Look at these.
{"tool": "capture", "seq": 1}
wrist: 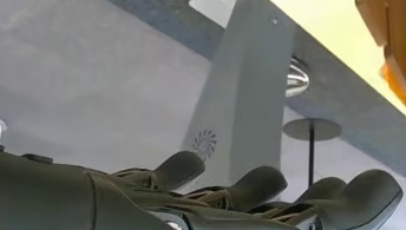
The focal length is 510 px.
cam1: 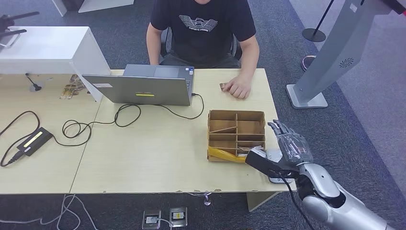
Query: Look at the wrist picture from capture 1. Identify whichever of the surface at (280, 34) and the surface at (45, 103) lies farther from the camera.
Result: the surface at (45, 103)
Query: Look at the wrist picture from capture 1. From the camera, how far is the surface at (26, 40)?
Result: 6.4 feet
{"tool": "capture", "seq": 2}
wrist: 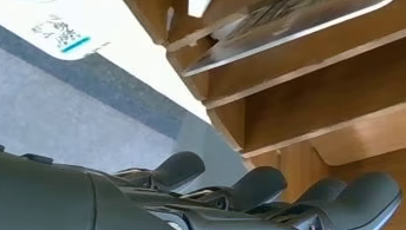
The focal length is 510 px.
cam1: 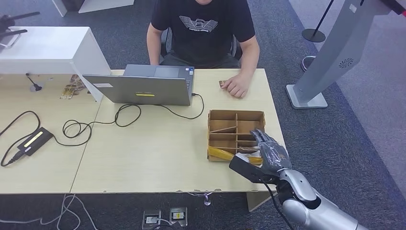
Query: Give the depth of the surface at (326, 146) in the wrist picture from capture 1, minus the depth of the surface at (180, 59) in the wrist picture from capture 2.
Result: 8.2 feet
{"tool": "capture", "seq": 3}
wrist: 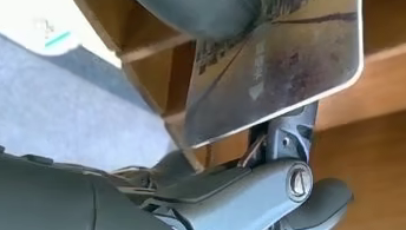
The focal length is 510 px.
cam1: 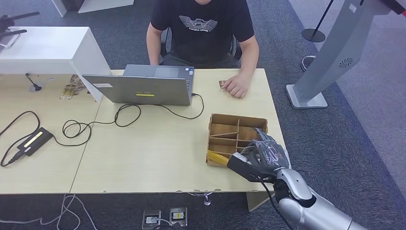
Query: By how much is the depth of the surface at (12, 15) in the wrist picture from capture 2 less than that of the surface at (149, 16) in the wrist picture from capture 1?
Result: 4.8 feet
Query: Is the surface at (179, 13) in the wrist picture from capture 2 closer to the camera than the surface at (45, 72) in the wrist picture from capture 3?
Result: yes
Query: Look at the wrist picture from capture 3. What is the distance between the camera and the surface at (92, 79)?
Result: 5.6 feet
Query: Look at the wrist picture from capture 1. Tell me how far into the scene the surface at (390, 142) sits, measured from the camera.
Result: 8.3 feet
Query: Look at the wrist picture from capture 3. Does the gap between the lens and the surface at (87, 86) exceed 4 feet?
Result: yes
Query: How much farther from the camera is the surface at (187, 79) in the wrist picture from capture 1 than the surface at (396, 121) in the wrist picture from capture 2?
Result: 6.2 feet
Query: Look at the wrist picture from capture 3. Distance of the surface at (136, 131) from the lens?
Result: 6.7 feet
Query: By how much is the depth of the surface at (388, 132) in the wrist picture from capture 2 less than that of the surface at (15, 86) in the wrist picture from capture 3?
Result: 5.1 feet
